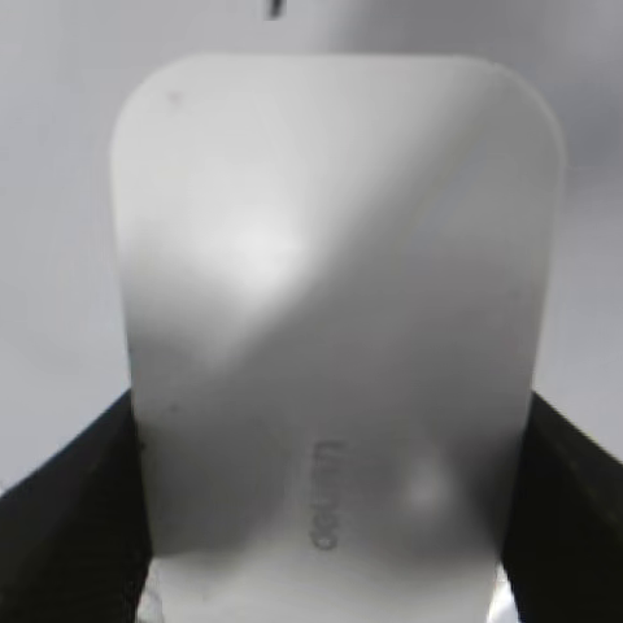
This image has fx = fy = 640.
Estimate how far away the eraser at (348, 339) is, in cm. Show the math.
True size ≈ 6.1 cm
Opposite edges: (127, 339), (537, 339)
Size in the image = 537 - 127 = 410 px
Distance from the camera = focal length × true size / size in the image = 640 × 6.1 / 410 = 9.5 cm
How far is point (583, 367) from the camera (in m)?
0.227
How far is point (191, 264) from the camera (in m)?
0.092
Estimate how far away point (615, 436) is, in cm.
23.1
